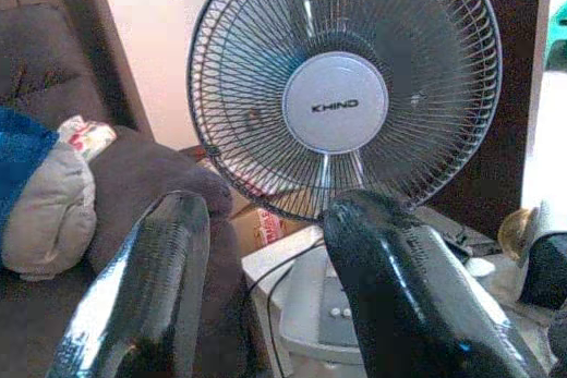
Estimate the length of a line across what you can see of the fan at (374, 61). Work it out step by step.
Real size ≈ 35.0 cm
Edges: (189, 88), (499, 43)
Size in the image = √((499 − 189)² + (88 − 43)²) = 313 px
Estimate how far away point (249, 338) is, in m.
0.973
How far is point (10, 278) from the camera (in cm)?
83.3
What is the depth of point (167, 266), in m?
0.067
